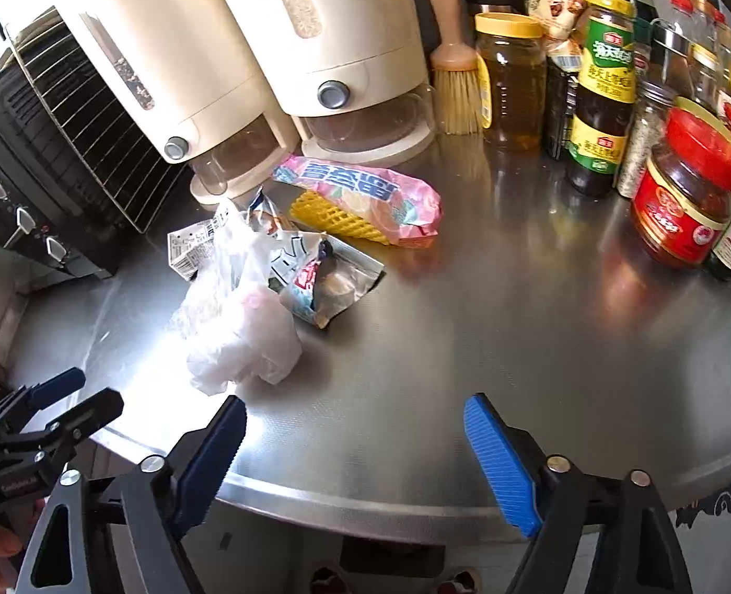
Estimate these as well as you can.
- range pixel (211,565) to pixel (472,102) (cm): 83.9
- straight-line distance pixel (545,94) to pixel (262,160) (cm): 31.6
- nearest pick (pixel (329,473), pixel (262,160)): pixel (329,473)
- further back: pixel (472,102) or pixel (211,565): pixel (211,565)
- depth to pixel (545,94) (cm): 22.0
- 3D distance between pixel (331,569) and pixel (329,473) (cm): 88.4
